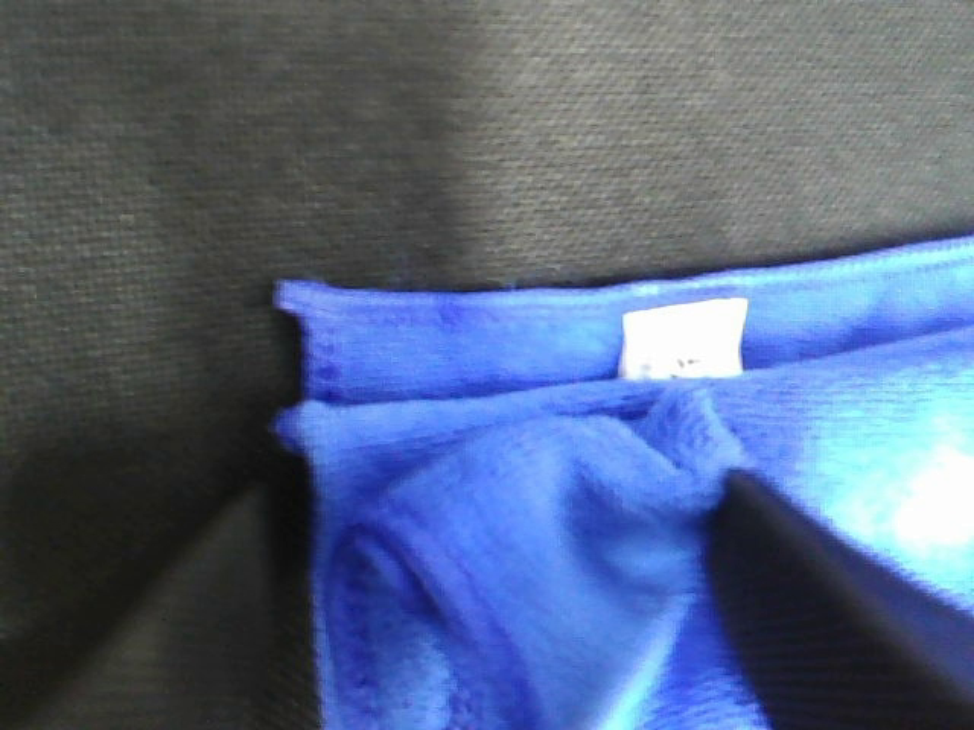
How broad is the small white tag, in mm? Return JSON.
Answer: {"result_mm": 13}
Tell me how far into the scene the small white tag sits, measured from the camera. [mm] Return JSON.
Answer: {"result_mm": 133}
